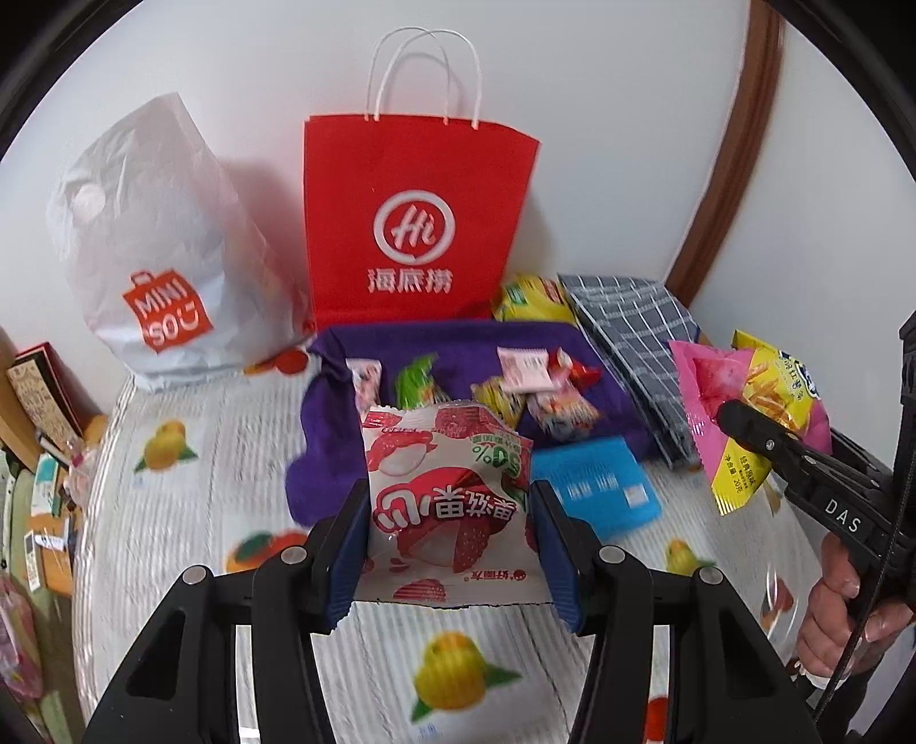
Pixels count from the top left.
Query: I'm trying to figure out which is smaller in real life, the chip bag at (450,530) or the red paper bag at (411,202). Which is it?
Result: the chip bag
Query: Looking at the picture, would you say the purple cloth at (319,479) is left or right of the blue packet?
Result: left
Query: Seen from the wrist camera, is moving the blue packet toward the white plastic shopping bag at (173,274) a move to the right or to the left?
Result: left
